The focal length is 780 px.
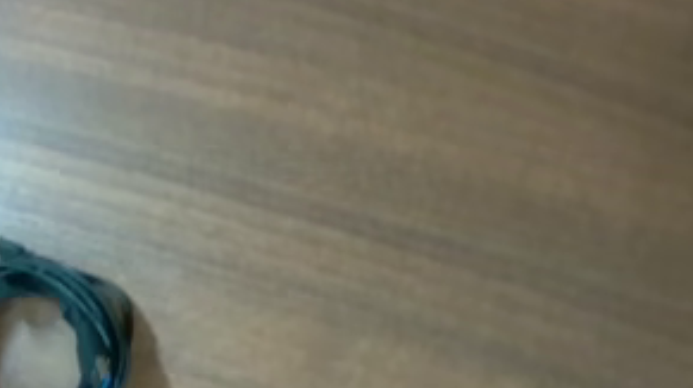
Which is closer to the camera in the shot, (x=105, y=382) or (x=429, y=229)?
(x=105, y=382)

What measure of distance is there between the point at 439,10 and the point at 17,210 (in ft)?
0.900

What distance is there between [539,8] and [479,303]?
0.611ft

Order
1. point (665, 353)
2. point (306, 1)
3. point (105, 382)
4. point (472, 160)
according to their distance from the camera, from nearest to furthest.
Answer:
point (105, 382) < point (665, 353) < point (472, 160) < point (306, 1)

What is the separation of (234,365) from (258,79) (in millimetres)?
170

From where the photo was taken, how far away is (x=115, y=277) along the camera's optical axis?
0.414 meters

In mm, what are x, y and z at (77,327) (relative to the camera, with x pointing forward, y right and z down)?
(380, -137, 68)

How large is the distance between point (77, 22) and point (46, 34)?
20mm

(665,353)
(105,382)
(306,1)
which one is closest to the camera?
(105,382)

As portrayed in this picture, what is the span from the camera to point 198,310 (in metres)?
0.408

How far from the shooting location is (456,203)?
0.434 metres

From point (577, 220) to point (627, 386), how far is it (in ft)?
0.301

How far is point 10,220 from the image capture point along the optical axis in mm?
426

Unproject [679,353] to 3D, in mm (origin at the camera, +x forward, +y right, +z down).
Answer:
(404, 170, 82)

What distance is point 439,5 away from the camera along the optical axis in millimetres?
481

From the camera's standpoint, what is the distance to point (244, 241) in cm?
42.3

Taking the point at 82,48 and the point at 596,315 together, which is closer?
the point at 596,315

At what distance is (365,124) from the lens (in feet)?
1.480

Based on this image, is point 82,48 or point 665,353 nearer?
point 665,353

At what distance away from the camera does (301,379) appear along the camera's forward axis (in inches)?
15.56

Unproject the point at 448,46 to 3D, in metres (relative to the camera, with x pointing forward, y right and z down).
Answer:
(0.471, 0.059, -0.086)

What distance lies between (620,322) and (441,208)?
110mm

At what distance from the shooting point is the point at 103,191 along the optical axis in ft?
1.422
